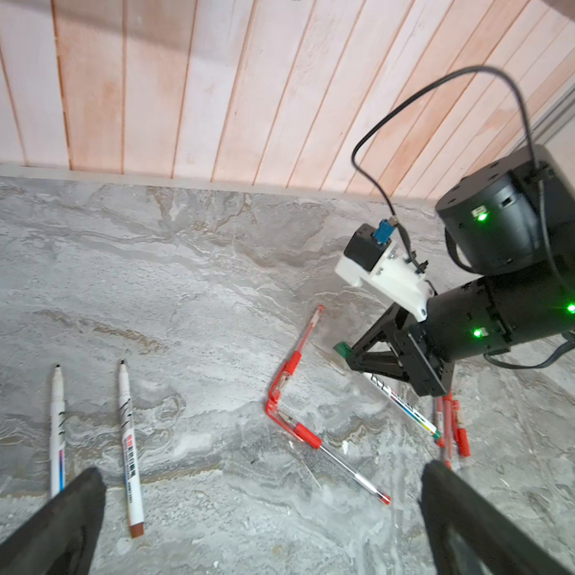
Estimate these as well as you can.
Query: Looking at the image, how far left or right of the fingertips is the white marker at (58, 440)? A rough figure will do. Reply in plain English.
Result: Estimate: 155 mm left.
Query: Tell me how much farther the gripper must advance to line up with the white marker at (58, 440). A rough figure will do. Reply in plain English.
Result: Estimated 117 mm.
